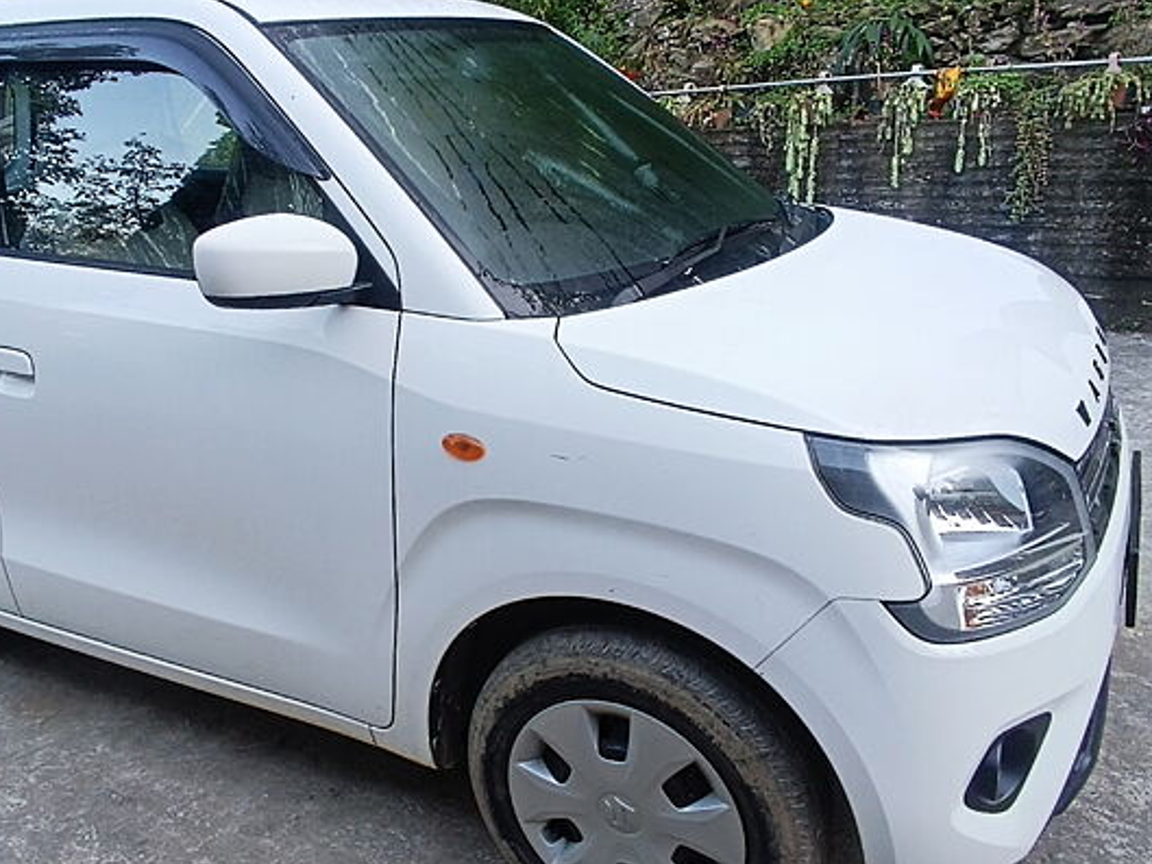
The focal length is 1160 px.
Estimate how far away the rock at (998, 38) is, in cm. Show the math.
Opposite edges: (975, 41), (1022, 41)
Real size ≈ 27.4 cm
Size in pixels = 1022 - 975 = 47 px
Depth = focal length * real size / size in pixels = 1160 * 27.4 / 47 = 676.3 cm
